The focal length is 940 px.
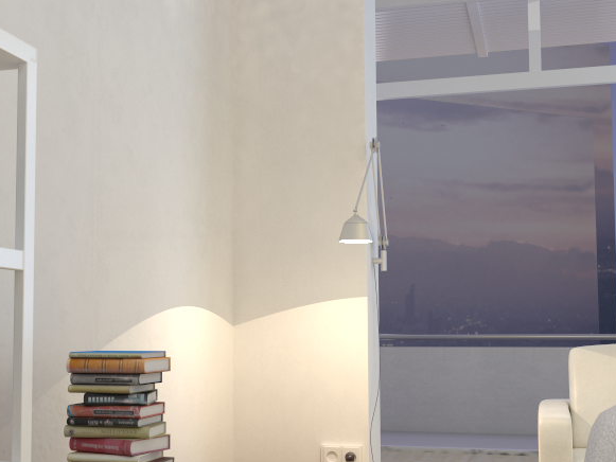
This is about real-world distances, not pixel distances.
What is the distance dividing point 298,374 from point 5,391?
2.20 meters

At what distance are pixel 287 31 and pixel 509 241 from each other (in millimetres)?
8740

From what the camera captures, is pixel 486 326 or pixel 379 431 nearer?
pixel 379 431

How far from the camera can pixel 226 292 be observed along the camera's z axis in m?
4.80

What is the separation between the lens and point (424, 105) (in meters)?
12.7

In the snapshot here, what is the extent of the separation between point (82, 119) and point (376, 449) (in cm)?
248

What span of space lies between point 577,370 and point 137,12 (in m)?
2.61

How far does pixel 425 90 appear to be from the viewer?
7.40 metres

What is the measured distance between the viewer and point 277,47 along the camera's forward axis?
4.98m

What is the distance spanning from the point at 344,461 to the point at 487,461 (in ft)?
7.56

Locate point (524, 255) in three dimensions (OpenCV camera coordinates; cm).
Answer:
(300, 35, 1323)

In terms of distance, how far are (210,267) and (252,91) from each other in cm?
102

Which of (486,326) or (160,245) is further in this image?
(486,326)

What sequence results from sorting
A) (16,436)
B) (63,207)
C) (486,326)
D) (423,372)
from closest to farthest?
(16,436) → (63,207) → (423,372) → (486,326)

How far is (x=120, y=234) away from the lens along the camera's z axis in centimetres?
358

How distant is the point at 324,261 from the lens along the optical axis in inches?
189

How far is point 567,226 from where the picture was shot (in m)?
13.6

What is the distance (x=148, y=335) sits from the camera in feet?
12.5

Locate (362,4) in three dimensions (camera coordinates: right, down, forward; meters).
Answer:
(0.28, -1.16, 4.89)

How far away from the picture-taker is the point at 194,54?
4.46 metres

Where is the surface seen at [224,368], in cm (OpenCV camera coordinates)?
(-42, 70, 472)

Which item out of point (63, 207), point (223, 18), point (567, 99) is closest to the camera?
point (63, 207)

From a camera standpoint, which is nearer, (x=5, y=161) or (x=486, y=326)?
(x=5, y=161)
